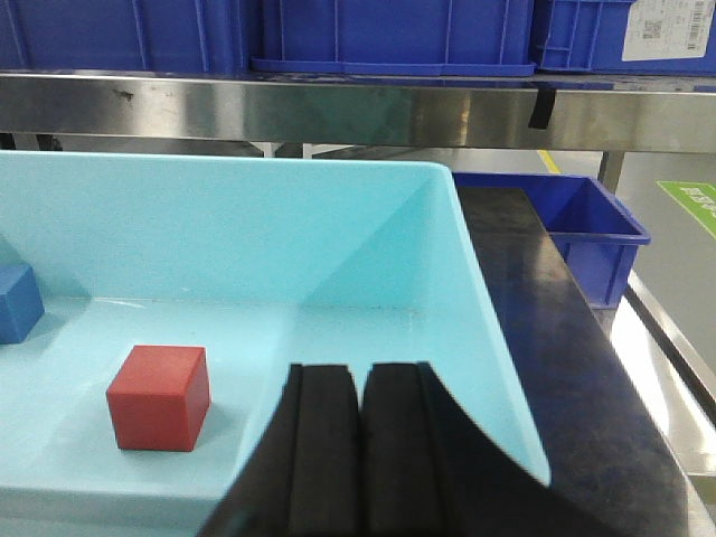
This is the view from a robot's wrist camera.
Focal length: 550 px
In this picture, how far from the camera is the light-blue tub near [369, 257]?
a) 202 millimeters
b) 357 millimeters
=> b) 357 millimeters
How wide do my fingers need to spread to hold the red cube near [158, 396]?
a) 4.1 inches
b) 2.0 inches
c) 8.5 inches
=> b) 2.0 inches
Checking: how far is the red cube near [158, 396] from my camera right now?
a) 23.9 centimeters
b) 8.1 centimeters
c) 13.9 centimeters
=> a) 23.9 centimeters
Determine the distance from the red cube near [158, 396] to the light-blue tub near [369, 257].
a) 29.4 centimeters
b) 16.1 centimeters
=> b) 16.1 centimeters
